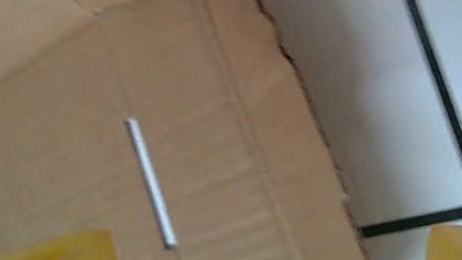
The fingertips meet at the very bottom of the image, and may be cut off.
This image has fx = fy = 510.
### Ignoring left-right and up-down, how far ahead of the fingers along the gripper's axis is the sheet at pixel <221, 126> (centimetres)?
around 9.9cm

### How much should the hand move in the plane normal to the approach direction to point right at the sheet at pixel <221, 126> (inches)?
left by 0.7in, down by 1.5in

